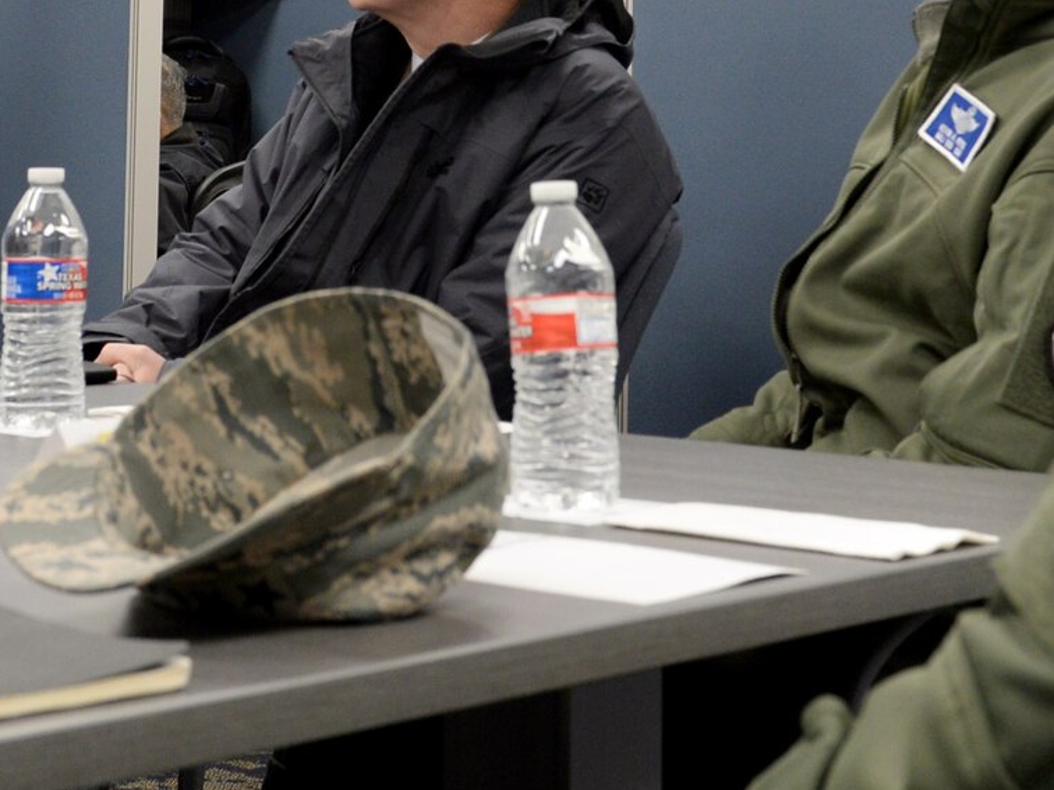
front-most of the point at <442, 519>, the point at <1003, 32>	point at <442, 519>
front-most of the white paper on table at <778, 528>, the point at <321, 602>	point at <321, 602>
the point at <485, 661> distance from lens (m)	1.55
true distance the point at <321, 602> to the white paper on table at <778, 528> (m)	0.38
the camouflage patrol cap on table at <285, 473> camera range (m)	1.67
